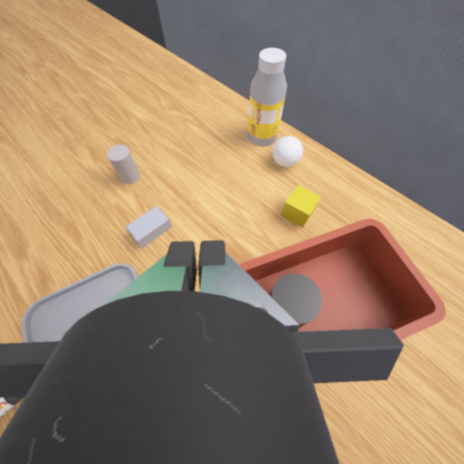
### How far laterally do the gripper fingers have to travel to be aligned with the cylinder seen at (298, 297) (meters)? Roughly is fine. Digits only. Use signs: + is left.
-0.08

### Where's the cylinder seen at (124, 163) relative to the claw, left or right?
left

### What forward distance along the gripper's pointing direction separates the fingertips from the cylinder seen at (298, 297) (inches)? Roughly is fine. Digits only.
3

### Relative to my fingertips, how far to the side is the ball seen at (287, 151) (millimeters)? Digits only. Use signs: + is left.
-97

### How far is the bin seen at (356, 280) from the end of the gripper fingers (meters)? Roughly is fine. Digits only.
0.23

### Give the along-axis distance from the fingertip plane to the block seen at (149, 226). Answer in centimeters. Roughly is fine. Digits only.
17

